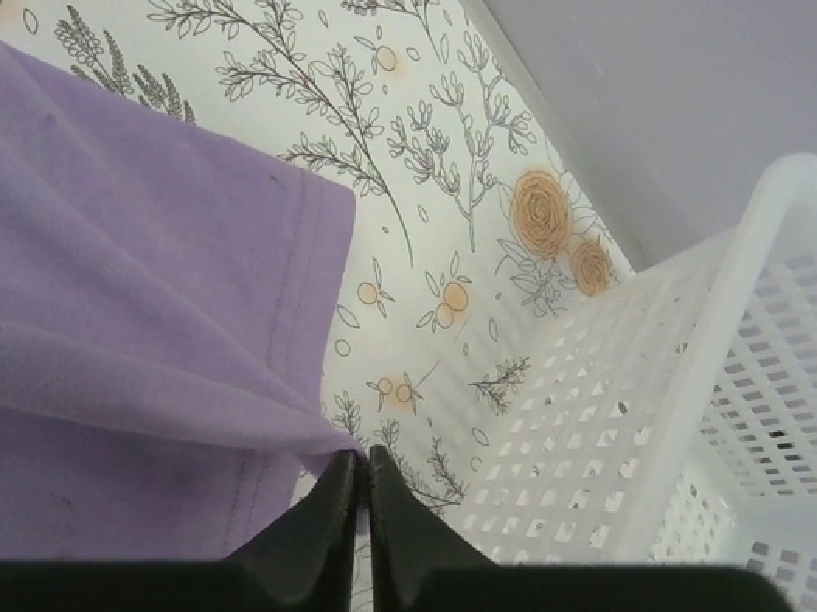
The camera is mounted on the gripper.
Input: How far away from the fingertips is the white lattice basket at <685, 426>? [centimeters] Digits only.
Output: 8.0
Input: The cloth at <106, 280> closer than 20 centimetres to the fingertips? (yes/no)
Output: Yes
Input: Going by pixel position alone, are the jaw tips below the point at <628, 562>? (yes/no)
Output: No
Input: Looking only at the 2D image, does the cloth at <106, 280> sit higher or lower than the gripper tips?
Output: Higher
